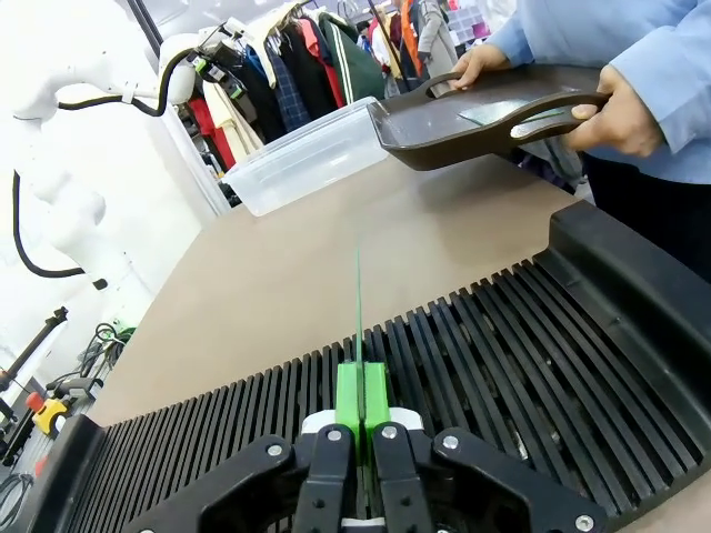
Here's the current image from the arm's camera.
Query: Can you measure the spot at (110,152) to the spot at (266,91)? Report lengths in feet.
Result: Around 2.8 feet
Query: How do the spot at (407,433) and the spot at (189,459) compare, which is closer to the camera?
Result: The spot at (407,433)
Query: What's the depth to the spot at (262,84)? Report lengths in feet.
Result: Around 5.8 feet
Query: Check whether the distance from the camera to the spot at (666,425) is below 0.2 feet. Answer yes or no.
Result: No
Query: What is the direct line distance between the spot at (262,84) and the spot at (666,425)? Report lengths in feet.
Result: Around 6.5 feet
Query: what is distance of the spot at (266,91) to the camera
Report lengths in feet.
Result: Around 5.8 feet
Query: Determine whether the spot at (493,23) is located at a distance greater than 4.4 feet from the camera. Answer yes or no.
Result: Yes
Query: how far away is the spot at (110,152) from the camera in this shot
Report lengths in feet.
Result: Around 5.5 feet
